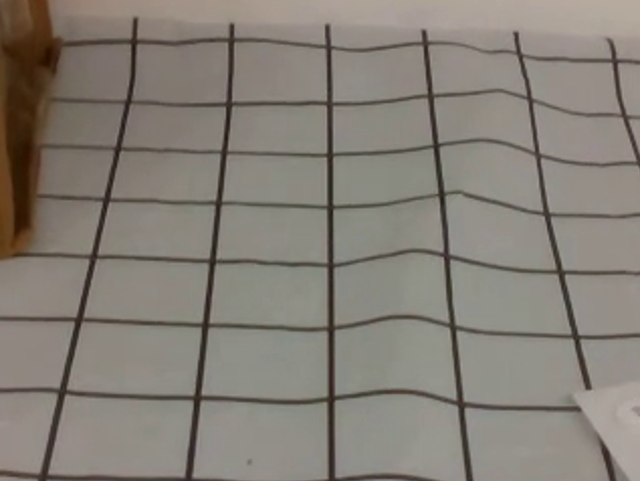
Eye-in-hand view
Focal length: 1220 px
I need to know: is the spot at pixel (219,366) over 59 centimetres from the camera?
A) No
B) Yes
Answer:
A
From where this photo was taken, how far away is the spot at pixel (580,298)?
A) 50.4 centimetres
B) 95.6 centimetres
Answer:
A
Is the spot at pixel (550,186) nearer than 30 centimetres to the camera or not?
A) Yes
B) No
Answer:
B
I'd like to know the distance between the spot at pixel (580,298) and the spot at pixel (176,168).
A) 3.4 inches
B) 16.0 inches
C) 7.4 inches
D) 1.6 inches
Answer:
C
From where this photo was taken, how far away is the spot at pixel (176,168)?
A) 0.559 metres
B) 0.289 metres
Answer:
A
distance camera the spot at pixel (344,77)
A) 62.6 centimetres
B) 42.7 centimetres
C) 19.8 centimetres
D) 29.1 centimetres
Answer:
A
